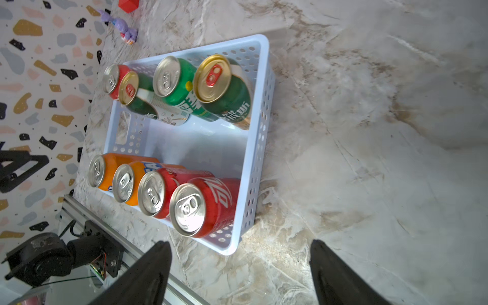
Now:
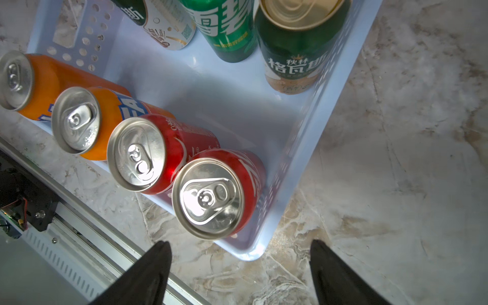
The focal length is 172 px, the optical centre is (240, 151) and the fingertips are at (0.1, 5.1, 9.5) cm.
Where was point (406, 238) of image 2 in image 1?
[382, 221]
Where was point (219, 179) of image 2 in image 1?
[192, 195]
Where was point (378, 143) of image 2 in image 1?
[328, 144]
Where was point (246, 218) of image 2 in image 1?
[214, 219]
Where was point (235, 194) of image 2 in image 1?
[201, 202]
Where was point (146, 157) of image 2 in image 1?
[156, 193]
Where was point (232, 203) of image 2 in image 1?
[199, 208]
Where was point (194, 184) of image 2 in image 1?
[180, 202]
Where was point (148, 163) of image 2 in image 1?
[157, 196]
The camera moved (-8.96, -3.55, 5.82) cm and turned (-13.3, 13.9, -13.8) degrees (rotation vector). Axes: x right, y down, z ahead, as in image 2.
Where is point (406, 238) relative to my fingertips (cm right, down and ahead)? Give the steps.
In image 1: (382, 221)
Lens distortion: small
With the camera's turn undone = (382, 221) rotated by (13.3, -13.9, 13.8) degrees = (304, 193)
Disparity in x = 304 − 406 = -102 px
Pixels from centre = 304 − 240 = 64 px
Depth = (focal length × move right − pixels from centre × move ahead) / disparity = (172 × (-8.96) − 64 × 5.82) / (-102) = (-1541.12 − 372.48) / (-102) = -1913.6 / (-102) = 18.8 cm
Right of the camera ≈ 18.2 cm
Down from the camera ≈ 8.9 cm
From the fingertips = (right, down, depth) − fingertips = (18.2, 8.9, 18.8) − (0.1, 5.1, 9.5) = (18.1, 3.8, 9.3) cm
Between the fingers? no
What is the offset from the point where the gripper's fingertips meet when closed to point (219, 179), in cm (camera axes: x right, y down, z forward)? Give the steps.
In image 1: (192, 195)
Lens distortion: small
With the camera's turn undone = (192, 195) rotated by (13.3, -13.9, 13.8) degrees = (140, 138)
Disparity in x = 140 − 219 = -79 px
Pixels from centre = 140 − 240 = -100 px
Depth = (focal length × move right − pixels from centre × move ahead) / disparity = (172 × (-8.96) − (-100) × 5.82) / (-79) = (-1541.12 − (-582)) / (-79) = -959.12 / (-79) = 12.1 cm
Right of the camera ≈ -1.5 cm
Down from the camera ≈ 1.8 cm
From the fingertips = (right, down, depth) − fingertips = (-1.5, 1.8, 12.1) − (0.1, 5.1, 9.5) = (-1.6, -3.3, 2.6) cm
Between the fingers? no
